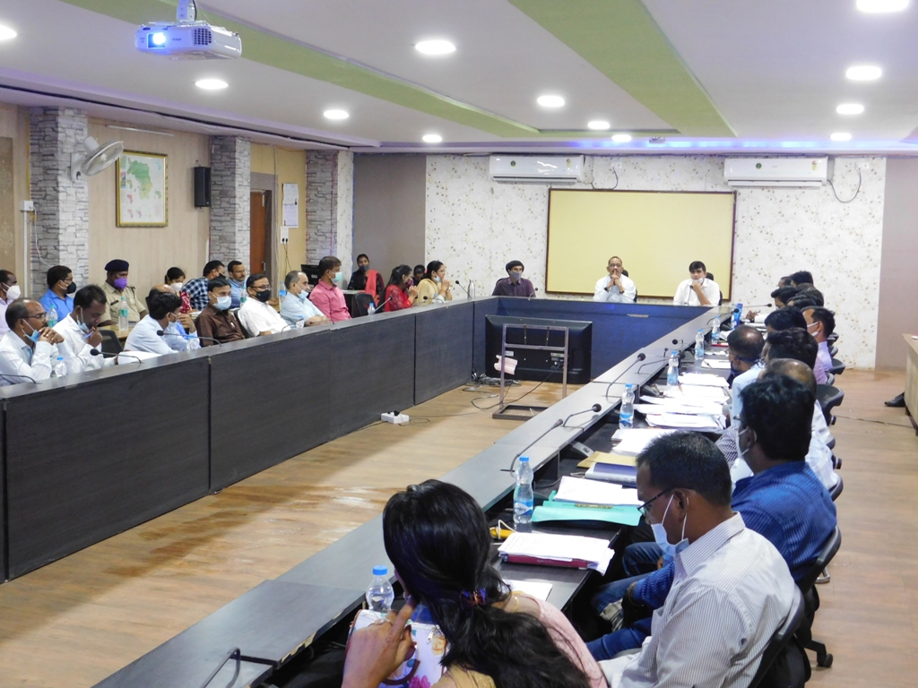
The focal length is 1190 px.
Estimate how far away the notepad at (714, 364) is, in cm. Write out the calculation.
Endpoints: (701, 363), (730, 364)
Actual span ≈ 19.1 cm
Apparent span = √((730 − 701)² + (364 − 363)²) = 29 px
Depth = focal length × actual span / apparent span = 1190 × 19.1 / 29 = 783.8 cm
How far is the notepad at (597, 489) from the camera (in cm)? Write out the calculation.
Endpoints: (556, 493), (641, 504)
Actual span ≈ 29.0 cm
Apparent span = √((641 − 556)² + (504 − 493)²) = 86 px
Depth = focal length × actual span / apparent span = 1190 × 29.0 / 86 = 401.3 cm
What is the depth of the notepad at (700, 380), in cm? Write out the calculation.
Endpoints: (678, 378), (726, 381)
Actual span ≈ 28.1 cm
Apparent span = √((726 − 678)² + (381 − 378)²) = 48 px
Depth = focal length × actual span / apparent span = 1190 × 28.1 / 48 = 696.6 cm
